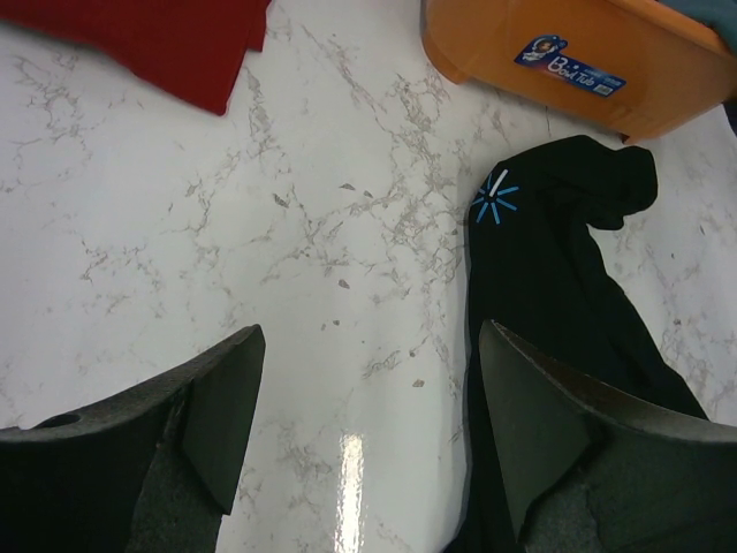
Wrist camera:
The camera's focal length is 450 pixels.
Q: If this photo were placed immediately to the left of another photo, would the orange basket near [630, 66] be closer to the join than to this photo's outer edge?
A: yes
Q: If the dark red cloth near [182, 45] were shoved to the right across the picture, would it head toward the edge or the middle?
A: the middle
